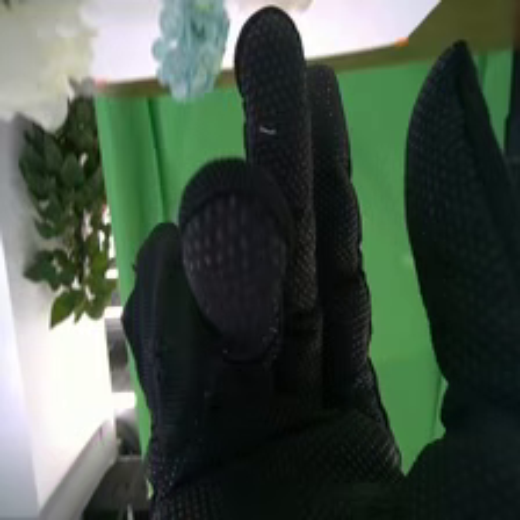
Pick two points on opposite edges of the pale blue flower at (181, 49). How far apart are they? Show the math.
Actual span ≈ 3.6 cm
Edge pixels: (154, 49), (224, 49)
Span in pixels = 224 - 154 = 70 px
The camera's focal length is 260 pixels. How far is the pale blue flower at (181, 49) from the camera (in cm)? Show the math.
Distance from the camera = focal length · actual span / span in pixels = 260 · 3.6 / 70 = 13.4 cm
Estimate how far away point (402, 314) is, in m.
1.169
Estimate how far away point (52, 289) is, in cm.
235.8
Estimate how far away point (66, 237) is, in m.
2.377
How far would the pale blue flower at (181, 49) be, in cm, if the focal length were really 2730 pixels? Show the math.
Distance from the camera = focal length · actual span / span in pixels = 2730 · 3.6 / 70 = 140.4 cm
